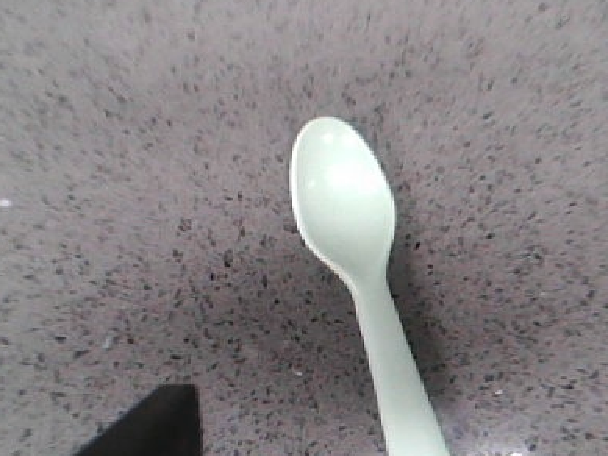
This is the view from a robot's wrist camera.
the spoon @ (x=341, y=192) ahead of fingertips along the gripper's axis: 145 mm
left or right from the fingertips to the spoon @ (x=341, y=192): Left
